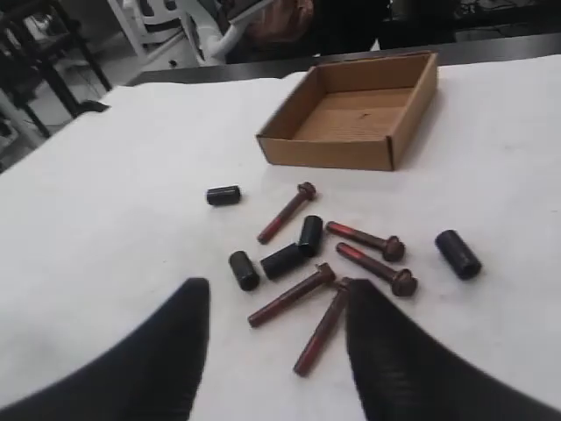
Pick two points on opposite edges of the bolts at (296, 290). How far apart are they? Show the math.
Physical size ≈ 7.4 cm
Opposite edges: (248, 320), (331, 270)
Size in pixels = √((331 − 248)² + (320 − 270)²) = 97 px
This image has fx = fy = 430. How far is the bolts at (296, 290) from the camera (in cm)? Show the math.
Distance from the camera = focal length × physical size / size in pixels = 430 × 7.4 / 97 = 32.8 cm
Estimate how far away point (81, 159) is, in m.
0.68
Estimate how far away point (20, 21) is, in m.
1.96
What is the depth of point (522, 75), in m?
0.45
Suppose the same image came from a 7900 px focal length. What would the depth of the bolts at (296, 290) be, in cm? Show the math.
Distance from the camera = focal length × physical size / size in pixels = 7900 × 7.4 / 97 = 602.7 cm
